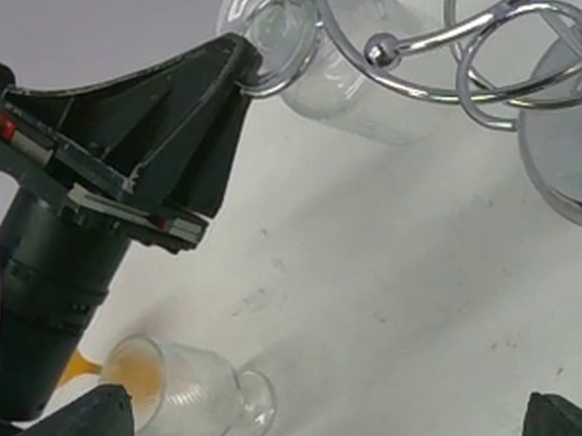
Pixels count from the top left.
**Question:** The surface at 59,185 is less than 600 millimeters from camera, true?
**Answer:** Yes.

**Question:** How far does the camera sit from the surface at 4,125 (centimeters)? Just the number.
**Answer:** 40.1

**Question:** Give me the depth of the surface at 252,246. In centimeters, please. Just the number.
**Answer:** 67.7

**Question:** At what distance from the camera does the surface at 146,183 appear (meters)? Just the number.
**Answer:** 0.376

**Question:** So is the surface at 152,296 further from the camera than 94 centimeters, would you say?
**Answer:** No.

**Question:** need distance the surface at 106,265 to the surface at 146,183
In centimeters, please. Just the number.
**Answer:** 5.4

